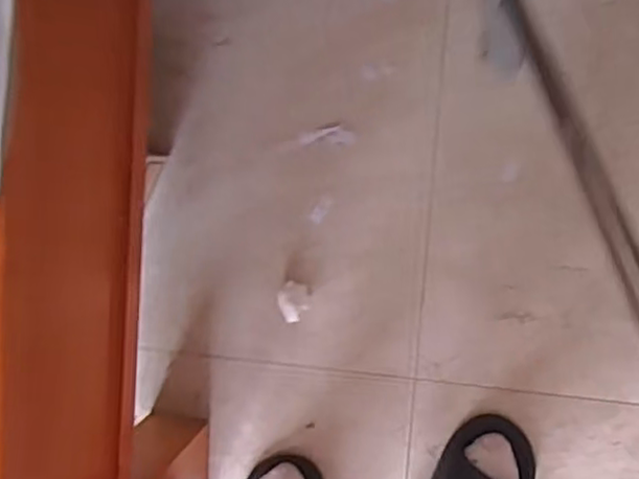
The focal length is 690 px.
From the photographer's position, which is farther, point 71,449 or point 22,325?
point 71,449

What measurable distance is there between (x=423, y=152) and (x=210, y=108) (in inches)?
10.84

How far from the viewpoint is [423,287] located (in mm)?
883

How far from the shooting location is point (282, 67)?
87.7cm

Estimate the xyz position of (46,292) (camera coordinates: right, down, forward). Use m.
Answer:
(-0.193, 0.037, 0.501)

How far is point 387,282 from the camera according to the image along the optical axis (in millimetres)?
890

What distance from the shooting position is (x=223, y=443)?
95.8cm

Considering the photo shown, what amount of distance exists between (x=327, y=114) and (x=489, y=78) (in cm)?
20.9

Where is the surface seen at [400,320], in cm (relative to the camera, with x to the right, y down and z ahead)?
(10.4, 10.5, 89.2)

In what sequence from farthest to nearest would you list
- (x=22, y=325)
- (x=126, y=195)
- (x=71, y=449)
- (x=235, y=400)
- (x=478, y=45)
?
(x=235, y=400) > (x=478, y=45) > (x=126, y=195) > (x=71, y=449) > (x=22, y=325)

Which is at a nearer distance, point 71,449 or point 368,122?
point 71,449

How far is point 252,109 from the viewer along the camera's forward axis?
0.886 m

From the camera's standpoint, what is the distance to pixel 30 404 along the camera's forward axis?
19.60 inches

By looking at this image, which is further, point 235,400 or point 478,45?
point 235,400

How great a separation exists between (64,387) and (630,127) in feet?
2.294

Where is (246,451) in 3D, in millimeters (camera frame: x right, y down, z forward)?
(-100, 289, 951)

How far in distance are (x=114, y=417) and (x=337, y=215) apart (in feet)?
1.219

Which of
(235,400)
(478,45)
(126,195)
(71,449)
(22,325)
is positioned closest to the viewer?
(22,325)

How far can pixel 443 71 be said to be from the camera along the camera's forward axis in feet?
2.826

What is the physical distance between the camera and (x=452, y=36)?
85.6cm

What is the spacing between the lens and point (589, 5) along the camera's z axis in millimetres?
806

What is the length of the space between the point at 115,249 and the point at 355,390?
410 millimetres

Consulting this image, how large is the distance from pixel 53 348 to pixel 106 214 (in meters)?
0.128
